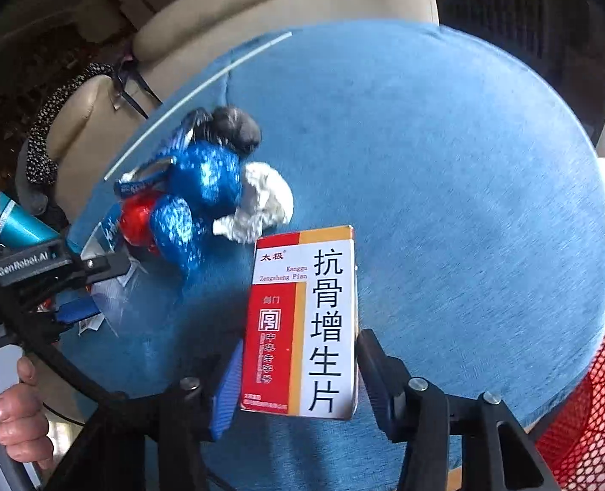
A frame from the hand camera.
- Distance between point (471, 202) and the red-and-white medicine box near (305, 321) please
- roughly 0.136 meters
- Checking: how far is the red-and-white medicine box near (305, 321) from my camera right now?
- Depth: 0.104 meters.
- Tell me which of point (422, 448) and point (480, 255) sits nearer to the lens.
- That would be point (422, 448).
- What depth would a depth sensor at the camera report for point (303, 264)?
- Somewhere near 0.117 meters.
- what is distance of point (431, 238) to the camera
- Somewhere near 0.149 meters.
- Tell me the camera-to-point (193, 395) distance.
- Close to 0.068 meters.
